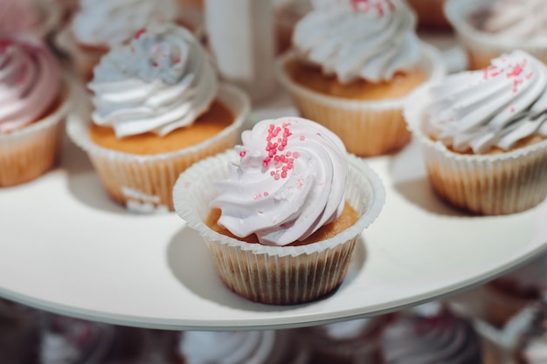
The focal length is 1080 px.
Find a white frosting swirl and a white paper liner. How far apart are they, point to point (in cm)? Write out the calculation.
White frosting swirl: at (284, 182), depth ≈ 37.2 cm
White paper liner: at (276, 260), depth ≈ 37.0 cm
Offset across the image ≈ 2.7 cm
Depth offset = 37.2 - 37.0 = 0.2 cm
Distance = sqrt(offset across the image^2 + depth offset^2) = sqrt(2.7^2 + 0.2^2) = 2.7 cm
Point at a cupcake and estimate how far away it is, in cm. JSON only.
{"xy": [281, 209], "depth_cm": 36.8}
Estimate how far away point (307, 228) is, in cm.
37.0
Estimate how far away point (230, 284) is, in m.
0.388
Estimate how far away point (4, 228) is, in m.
0.423
